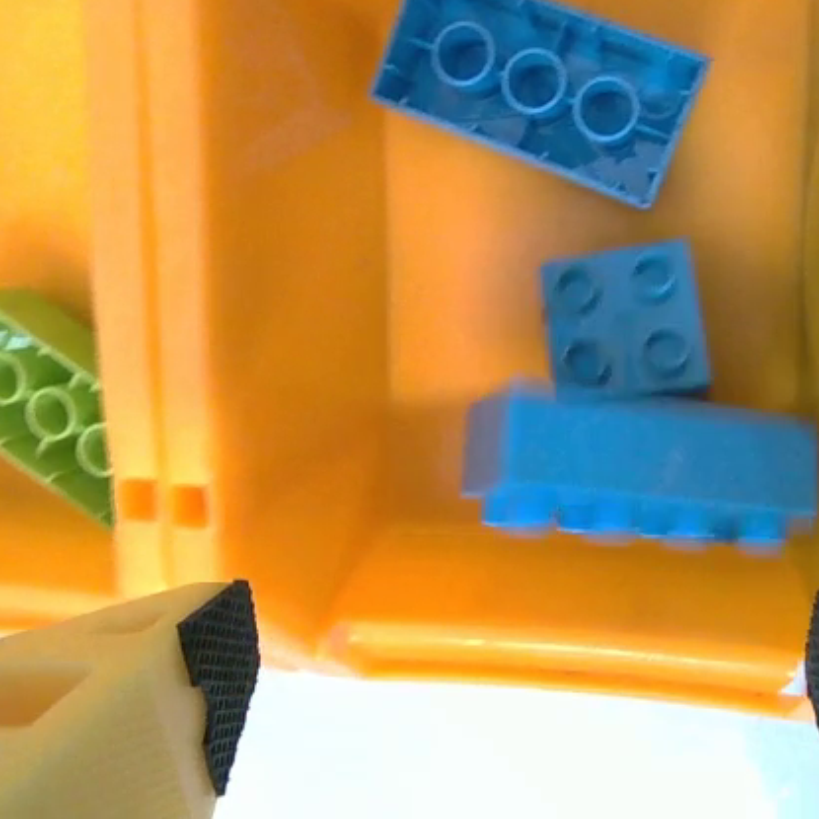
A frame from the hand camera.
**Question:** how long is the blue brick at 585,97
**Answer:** 62 mm

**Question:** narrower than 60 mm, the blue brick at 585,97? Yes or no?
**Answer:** yes

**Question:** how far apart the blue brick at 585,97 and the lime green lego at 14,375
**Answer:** 154 mm

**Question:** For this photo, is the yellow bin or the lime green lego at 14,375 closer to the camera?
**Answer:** the yellow bin

